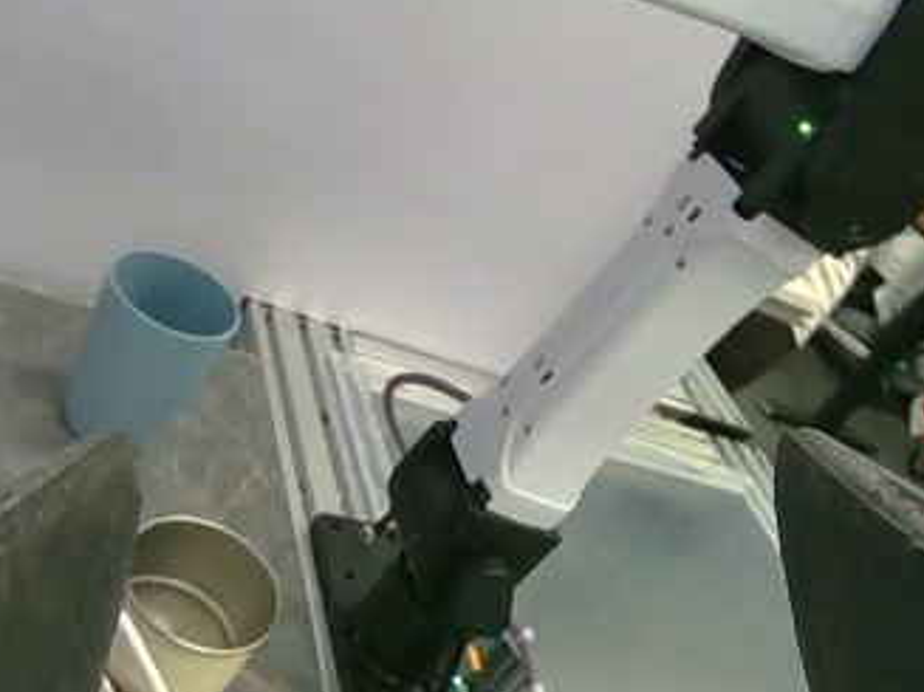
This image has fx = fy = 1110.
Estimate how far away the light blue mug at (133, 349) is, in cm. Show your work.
Real size ≈ 6.9 cm
Edge pixels: (88, 326), (201, 383)
Apparent size = √((201 − 88)² + (383 − 326)²) = 127 px
Depth = focal length × real size ÷ apparent size = 1110 × 6.9 ÷ 127 = 60.3 cm
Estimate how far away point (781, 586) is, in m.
0.960
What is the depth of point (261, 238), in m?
0.821
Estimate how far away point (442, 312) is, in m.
0.915
